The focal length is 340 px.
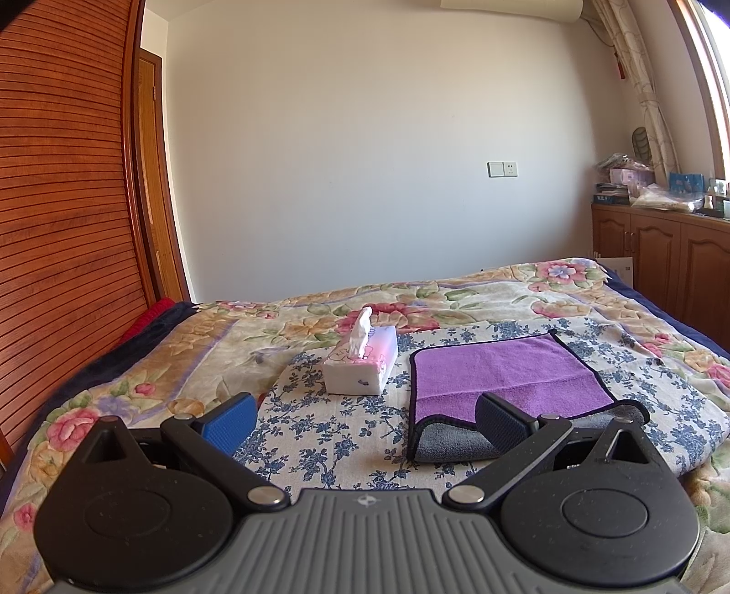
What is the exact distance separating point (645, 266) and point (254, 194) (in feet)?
6.817

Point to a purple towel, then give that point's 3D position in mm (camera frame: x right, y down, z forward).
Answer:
(502,370), at (209, 84, 501)

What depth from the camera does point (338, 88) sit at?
152.8cm

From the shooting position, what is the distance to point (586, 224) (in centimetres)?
166.9

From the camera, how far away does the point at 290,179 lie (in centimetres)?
170.2

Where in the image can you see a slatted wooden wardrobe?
(59, 228)

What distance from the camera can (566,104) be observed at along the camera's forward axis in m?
1.449

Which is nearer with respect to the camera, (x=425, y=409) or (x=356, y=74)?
(x=425, y=409)

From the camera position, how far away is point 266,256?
1.849 meters

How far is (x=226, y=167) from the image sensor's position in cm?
168.1

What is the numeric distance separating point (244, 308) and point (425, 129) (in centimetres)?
130.4

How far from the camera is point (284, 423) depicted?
45.1cm

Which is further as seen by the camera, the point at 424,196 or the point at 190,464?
the point at 424,196

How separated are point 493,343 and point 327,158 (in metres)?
1.455

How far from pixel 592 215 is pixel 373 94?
1.431 meters

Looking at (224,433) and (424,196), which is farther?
(424,196)

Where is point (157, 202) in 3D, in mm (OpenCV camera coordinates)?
(-1197, -647, 1578)

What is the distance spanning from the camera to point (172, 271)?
1733mm

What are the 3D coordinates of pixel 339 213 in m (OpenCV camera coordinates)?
(-0.157, -0.553, 1.755)
